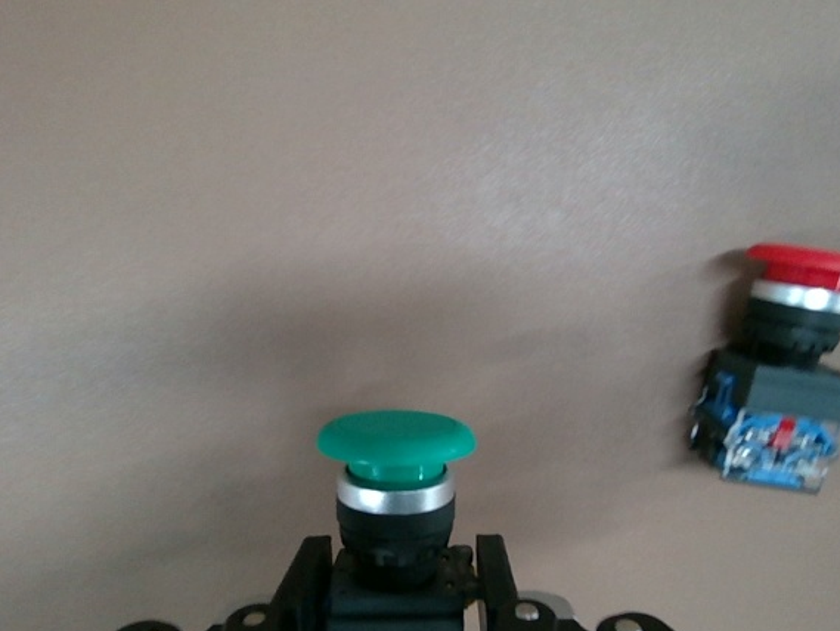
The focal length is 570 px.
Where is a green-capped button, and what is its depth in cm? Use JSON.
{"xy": [396, 449], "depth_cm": 13.2}
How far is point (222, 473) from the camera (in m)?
0.21
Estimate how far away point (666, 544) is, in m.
0.22
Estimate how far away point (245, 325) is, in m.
0.20
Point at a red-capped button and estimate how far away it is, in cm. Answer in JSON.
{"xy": [789, 265], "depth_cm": 17.6}
